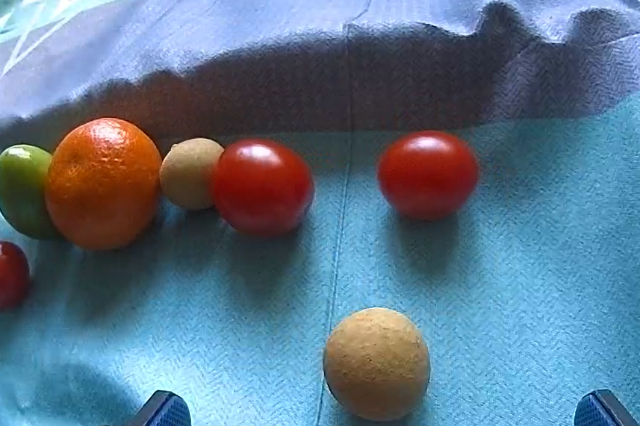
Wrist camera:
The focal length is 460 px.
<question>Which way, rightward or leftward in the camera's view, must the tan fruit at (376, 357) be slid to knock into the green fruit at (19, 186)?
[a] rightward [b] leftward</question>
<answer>[b]</answer>
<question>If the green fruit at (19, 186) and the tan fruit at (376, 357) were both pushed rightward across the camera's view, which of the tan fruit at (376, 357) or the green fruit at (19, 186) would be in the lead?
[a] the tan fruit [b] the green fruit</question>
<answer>[a]</answer>
